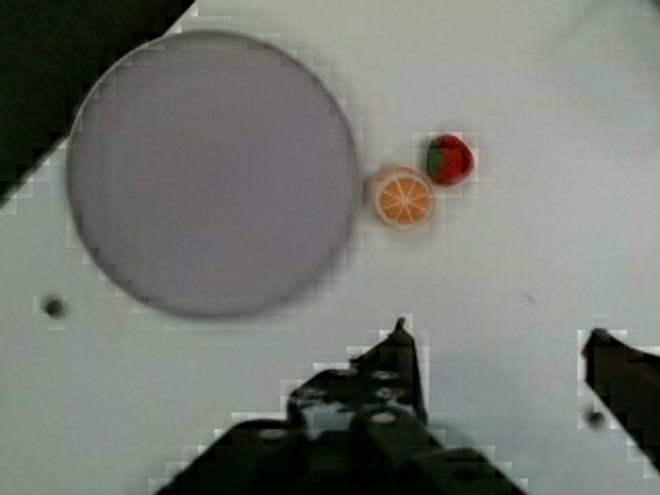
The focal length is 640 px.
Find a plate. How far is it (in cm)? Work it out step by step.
Pixel: (213, 172)
Edges: (214, 31), (214, 316)
Size in pixels = 316 − 31 = 285 px
Real size ≈ 23.3 cm
Distance = focal length × real size / size in pixels = 640 × 23.3 / 285 = 52.3 cm
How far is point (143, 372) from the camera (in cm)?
53.5
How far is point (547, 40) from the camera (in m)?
0.552
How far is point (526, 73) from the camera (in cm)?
55.2
